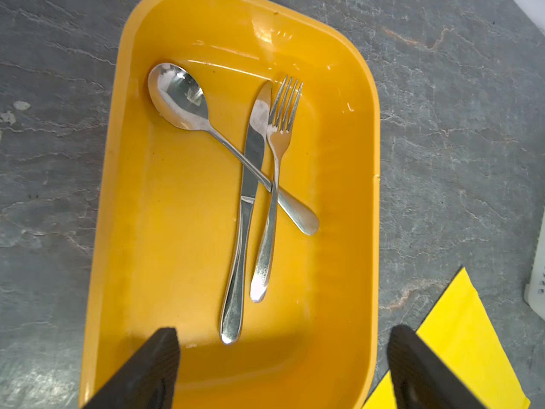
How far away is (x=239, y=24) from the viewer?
0.180 meters

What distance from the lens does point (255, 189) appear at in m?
0.228

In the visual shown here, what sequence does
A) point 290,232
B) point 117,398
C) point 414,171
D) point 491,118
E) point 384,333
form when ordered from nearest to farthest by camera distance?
point 117,398 → point 290,232 → point 384,333 → point 414,171 → point 491,118

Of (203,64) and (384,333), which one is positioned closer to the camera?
(203,64)

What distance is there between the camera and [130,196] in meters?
0.183

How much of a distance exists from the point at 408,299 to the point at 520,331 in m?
0.209

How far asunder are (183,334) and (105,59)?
184mm

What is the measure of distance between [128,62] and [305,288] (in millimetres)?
197

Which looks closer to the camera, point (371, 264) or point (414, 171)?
point (371, 264)

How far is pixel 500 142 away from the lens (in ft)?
1.239

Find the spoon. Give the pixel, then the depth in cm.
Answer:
[179,98], 19.0 cm

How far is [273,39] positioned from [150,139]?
4.23 inches

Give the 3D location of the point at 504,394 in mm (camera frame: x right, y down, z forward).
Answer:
(279, 212, 361)

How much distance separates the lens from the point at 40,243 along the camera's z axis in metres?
0.178

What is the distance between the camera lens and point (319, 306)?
0.245 m

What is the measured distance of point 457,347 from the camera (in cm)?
32.7

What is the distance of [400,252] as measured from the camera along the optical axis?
0.975ft

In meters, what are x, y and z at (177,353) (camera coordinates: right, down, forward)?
(-0.031, 0.046, 0.101)
